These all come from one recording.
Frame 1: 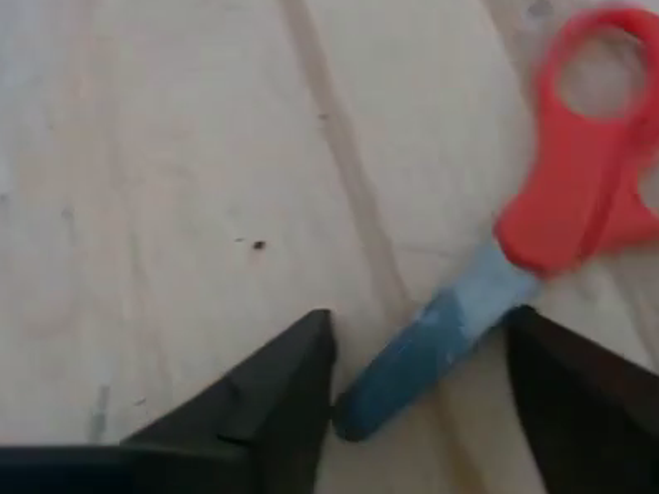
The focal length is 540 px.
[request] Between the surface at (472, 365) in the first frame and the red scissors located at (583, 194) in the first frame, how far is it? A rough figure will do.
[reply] 39 mm
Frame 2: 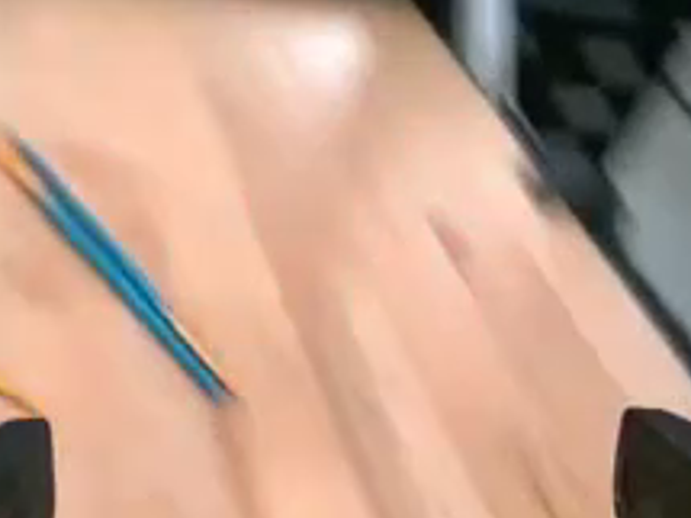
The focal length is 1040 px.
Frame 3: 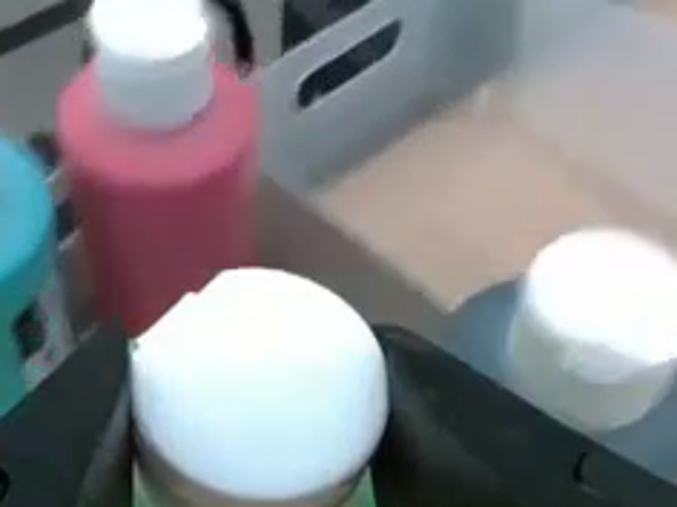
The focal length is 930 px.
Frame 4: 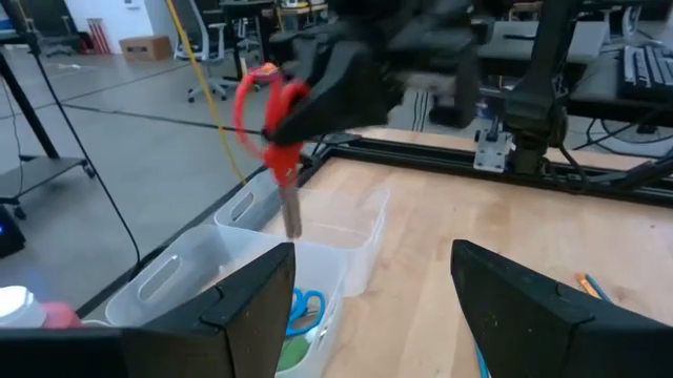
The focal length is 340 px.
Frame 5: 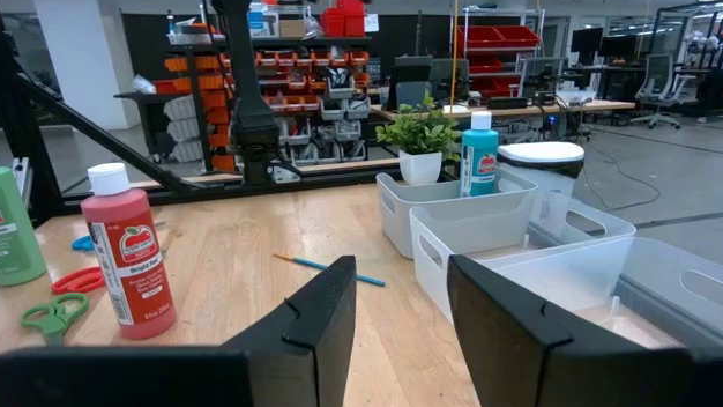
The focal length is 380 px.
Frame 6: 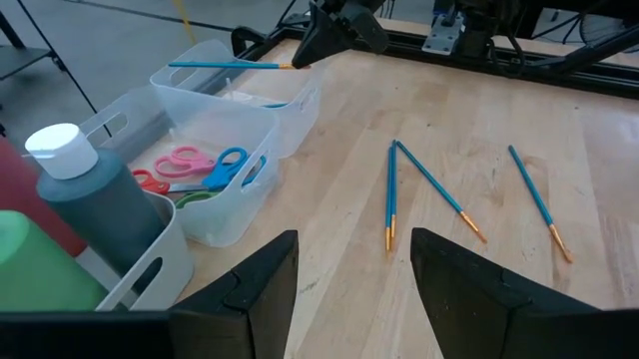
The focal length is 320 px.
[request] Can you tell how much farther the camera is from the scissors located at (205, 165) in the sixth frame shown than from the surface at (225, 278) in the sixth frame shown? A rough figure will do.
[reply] 323 mm
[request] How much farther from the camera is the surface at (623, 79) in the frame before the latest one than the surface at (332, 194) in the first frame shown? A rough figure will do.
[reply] 4626 mm
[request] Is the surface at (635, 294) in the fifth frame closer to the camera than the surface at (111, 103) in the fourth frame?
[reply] yes
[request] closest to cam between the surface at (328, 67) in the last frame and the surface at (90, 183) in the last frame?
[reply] the surface at (90, 183) in the last frame
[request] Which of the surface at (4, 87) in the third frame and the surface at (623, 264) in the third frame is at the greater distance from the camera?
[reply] the surface at (4, 87) in the third frame
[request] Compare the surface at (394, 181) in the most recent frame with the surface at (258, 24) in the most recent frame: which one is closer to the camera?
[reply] the surface at (394, 181) in the most recent frame
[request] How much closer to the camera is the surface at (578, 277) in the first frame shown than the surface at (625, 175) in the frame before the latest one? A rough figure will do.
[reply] 3411 mm
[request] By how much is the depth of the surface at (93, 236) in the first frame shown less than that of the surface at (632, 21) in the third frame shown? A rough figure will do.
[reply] 237 mm
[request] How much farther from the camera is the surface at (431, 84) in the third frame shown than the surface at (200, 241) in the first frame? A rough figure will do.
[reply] 292 mm
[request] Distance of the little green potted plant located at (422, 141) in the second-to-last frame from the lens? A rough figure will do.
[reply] 717 mm
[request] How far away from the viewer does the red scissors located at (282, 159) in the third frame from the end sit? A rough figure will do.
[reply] 223 mm
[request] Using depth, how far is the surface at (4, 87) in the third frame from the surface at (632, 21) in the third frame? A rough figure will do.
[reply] 1484 mm
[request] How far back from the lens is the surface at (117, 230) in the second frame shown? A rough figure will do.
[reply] 441 mm
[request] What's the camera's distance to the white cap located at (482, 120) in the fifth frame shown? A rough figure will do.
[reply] 521 mm
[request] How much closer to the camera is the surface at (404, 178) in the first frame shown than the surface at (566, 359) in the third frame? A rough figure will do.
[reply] 53 mm
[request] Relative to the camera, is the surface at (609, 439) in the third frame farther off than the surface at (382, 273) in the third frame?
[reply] no
